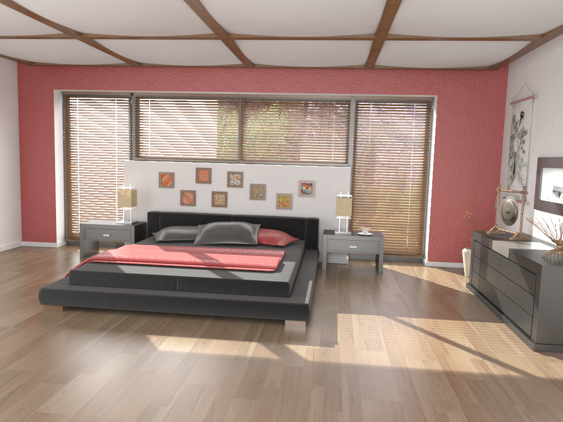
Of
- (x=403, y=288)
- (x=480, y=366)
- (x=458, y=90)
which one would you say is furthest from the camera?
(x=458, y=90)

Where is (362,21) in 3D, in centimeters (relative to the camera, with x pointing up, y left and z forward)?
(146, -62, 375)

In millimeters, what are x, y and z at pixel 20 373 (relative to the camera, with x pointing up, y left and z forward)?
(-942, 1508, 2818)

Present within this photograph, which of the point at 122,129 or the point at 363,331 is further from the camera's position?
the point at 122,129

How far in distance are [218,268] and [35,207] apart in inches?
144

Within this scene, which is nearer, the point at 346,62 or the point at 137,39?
the point at 137,39

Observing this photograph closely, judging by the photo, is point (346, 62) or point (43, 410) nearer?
point (43, 410)

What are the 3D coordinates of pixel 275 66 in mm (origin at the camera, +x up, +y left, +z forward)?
(1706, 75, 5764)

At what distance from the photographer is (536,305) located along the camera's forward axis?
11.2 ft

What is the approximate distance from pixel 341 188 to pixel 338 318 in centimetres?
236

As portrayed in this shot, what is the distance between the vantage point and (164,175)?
625 centimetres

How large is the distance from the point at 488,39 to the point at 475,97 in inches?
67.1

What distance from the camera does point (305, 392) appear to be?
2699 mm

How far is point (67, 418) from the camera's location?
7.73 feet

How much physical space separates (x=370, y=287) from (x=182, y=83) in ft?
11.4

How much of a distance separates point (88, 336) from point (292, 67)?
3772 mm

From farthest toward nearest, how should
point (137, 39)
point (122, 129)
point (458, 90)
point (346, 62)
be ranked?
1. point (122, 129)
2. point (458, 90)
3. point (346, 62)
4. point (137, 39)

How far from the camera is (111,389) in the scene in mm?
2666

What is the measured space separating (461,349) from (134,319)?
243cm

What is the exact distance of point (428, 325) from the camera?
3.88 m

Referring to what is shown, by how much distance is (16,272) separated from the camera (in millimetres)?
5187

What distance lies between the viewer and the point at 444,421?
95.9 inches

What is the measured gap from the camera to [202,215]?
6054 millimetres
